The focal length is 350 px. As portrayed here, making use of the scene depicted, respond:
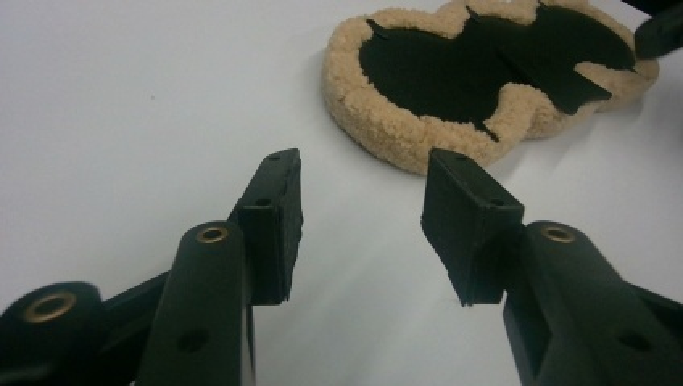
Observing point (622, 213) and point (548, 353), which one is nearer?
point (548, 353)

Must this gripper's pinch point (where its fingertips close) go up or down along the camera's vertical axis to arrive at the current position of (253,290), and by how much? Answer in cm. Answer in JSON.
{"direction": "down", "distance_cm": 2.8}

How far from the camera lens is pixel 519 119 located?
20.7 centimetres

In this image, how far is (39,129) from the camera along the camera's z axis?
0.166 meters

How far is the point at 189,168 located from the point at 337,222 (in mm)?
78

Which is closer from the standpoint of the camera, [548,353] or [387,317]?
[548,353]

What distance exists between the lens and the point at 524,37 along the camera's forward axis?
26.5cm

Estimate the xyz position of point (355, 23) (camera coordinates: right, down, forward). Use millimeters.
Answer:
(9, -112, 230)

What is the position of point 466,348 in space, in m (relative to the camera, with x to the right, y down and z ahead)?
(0.054, 0.067, 0.151)

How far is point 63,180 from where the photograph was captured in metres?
0.155

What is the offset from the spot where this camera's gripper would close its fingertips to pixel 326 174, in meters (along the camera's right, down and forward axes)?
(-0.013, -0.005, 0.081)

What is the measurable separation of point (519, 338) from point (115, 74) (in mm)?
229

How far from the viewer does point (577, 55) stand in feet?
0.862

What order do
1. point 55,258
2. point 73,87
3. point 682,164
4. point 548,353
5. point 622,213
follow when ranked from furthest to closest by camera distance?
point 682,164, point 622,213, point 73,87, point 55,258, point 548,353

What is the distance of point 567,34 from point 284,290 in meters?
0.314

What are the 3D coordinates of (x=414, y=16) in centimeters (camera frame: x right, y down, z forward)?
(5.2, -12.6, 24.8)

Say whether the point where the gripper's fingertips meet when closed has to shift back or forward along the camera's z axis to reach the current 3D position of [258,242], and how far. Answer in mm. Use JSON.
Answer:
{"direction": "back", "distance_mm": 26}

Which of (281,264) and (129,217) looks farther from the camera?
(129,217)

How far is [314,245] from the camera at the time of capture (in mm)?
164

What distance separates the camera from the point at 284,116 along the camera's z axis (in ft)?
0.678

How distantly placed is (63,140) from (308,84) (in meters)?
0.136

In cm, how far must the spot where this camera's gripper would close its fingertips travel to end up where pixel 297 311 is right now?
6.9

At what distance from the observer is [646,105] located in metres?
0.311

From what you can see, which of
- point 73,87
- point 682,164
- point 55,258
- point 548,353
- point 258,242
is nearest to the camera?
point 548,353

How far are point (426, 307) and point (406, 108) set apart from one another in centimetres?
10.7

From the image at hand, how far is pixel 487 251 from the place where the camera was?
0.267 feet

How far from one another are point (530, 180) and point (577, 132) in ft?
0.267
